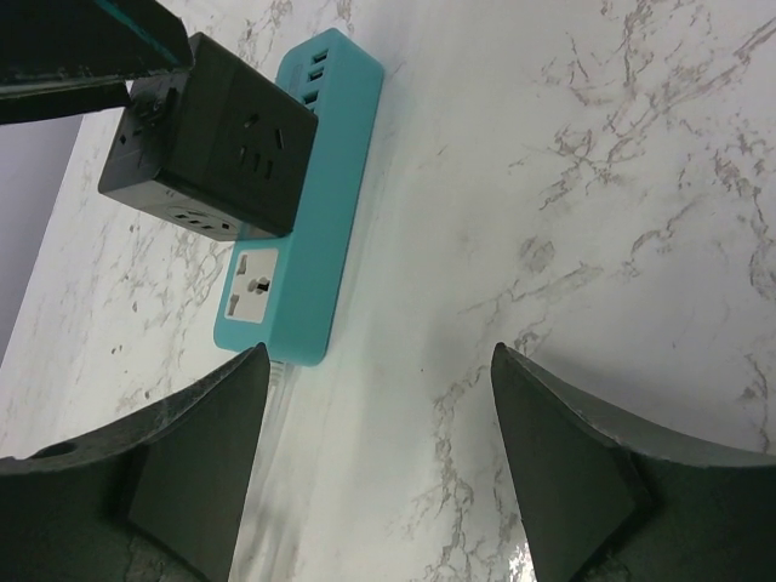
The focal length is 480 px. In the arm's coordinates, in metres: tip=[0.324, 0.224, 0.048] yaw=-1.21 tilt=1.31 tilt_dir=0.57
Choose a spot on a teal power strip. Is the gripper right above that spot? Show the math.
Teal power strip: pixel (289, 273)
Spot straight below the gripper: (443, 375)
Gap right in the picture ≈ -0.054 m
Gap up in the picture ≈ 0.045 m
Picture right, in the arm's axes = (cos(yaw), sin(yaw)) = (cos(-1.21), sin(-1.21)) = (0.353, -0.936)
Picture up, in the arm's axes = (-sin(yaw), cos(yaw)) = (0.936, 0.353)
Move = gap right × picture right + gap up × picture up = -0.054 × (0.353, -0.936) + 0.045 × (0.936, 0.353) = (0.023, 0.066) m
New position = tip + move = (0.324, 0.224) + (0.023, 0.066) = (0.347, 0.290) m
Length of the move = √(0.023² + 0.066²) = 0.070 m
Lined up (within 0.02 m)? 0.070 ≥ 0.02, so no
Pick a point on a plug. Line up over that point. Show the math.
Plug: pixel (211, 148)
Spot straight below the gripper: (443, 375)
Gap right in the picture ≈ -0.044 m
Gap up in the picture ≈ 0.076 m
Picture right, in the arm's axes = (cos(yaw), sin(yaw)) = (cos(-1.21), sin(-1.21)) = (0.353, -0.936)
Picture up, in the arm's axes = (-sin(yaw), cos(yaw)) = (0.936, 0.353)
Move = gap right × picture right + gap up × picture up = -0.044 × (0.353, -0.936) + 0.076 × (0.936, 0.353) = (0.056, 0.068) m
New position = tip + move = (0.324, 0.224) + (0.056, 0.068) = (0.380, 0.292) m
Length of the move = √(0.056² + 0.068²) = 0.088 m
Lined up to begin with (within 0.02 m)? 0.088 ≥ 0.02, so no
